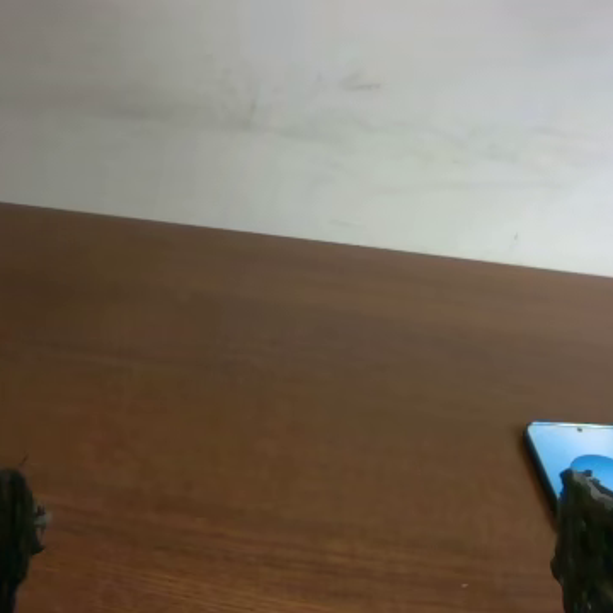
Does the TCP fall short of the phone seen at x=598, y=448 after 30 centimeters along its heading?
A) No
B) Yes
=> A)
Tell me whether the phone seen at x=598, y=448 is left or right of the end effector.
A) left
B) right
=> B)
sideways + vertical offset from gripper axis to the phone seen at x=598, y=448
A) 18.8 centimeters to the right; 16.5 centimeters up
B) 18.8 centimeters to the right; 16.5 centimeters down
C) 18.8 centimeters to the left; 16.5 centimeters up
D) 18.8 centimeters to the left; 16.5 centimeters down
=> B)
